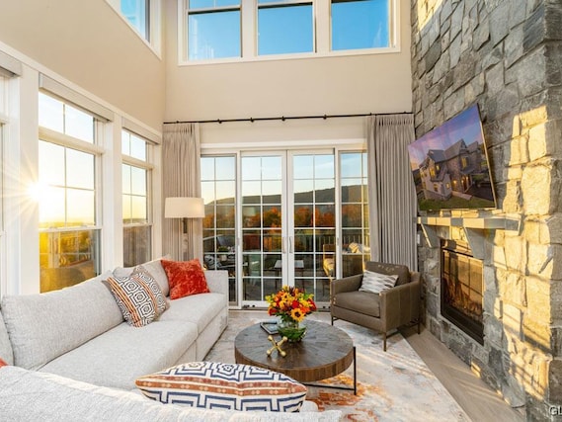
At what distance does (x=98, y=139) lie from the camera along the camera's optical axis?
128 inches

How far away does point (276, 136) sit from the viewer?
14.9ft

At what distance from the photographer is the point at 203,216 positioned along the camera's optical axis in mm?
4319

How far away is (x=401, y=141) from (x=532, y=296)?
261cm

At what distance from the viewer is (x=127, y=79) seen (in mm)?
3628

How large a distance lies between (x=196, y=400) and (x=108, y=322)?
1.82 m

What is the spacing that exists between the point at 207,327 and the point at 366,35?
4289 mm

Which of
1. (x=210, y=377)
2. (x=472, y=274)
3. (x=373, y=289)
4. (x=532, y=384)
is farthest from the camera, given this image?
(x=373, y=289)

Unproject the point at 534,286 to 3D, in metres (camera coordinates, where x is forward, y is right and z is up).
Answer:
(2.14, 1.62, -0.48)

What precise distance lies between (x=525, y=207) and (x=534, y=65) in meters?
0.90

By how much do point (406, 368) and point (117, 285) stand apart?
2.55 meters

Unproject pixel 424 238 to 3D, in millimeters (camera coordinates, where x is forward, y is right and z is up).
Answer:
(4079, 1767, -342)

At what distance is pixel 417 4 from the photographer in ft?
13.6

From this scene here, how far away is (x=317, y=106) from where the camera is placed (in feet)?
14.8

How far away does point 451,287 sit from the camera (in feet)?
11.2

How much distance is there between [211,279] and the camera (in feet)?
12.4

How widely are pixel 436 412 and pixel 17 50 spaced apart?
382cm

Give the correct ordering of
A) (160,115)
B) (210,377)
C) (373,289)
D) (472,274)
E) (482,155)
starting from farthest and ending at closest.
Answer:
(160,115), (373,289), (472,274), (482,155), (210,377)

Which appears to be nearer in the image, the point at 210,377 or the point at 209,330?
the point at 210,377

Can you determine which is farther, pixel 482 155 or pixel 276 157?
pixel 276 157

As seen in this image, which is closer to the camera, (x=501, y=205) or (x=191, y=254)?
(x=501, y=205)

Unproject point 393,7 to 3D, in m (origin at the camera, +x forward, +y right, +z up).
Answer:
(4.47, 1.53, 2.77)

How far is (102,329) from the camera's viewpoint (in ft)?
7.64
